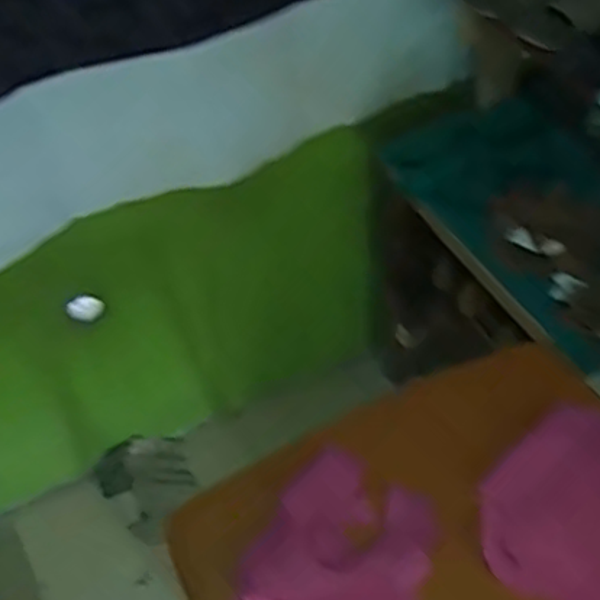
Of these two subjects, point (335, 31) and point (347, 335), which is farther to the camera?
point (347, 335)

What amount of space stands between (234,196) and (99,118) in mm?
283

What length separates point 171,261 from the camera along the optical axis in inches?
54.49

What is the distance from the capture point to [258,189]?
136.5 cm

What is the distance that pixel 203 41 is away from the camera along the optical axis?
1114 millimetres

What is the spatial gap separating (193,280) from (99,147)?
34.9 centimetres

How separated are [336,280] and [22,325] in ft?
1.829

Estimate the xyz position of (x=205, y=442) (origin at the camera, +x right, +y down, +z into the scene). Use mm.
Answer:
(-186, 281, 1687)

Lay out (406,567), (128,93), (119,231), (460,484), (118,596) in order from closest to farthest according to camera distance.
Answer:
(406,567)
(460,484)
(128,93)
(119,231)
(118,596)

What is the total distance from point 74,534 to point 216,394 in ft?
1.190

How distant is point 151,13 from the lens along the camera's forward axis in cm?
105.7

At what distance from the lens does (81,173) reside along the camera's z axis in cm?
116.6

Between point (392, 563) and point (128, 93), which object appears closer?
point (392, 563)

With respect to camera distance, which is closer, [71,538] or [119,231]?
[119,231]

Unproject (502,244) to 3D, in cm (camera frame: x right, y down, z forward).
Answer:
(27.7, -7.6, 115.2)

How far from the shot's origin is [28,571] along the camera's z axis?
151.0 cm

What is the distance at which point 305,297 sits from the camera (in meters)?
1.587

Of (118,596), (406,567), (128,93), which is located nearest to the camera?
(406,567)

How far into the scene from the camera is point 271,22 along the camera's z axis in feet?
3.768

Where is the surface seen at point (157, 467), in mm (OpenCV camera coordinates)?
(-275, 324, 1662)

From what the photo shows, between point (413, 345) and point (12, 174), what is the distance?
85.4 cm

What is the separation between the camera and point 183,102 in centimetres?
116.6

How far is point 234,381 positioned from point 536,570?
3.124 ft
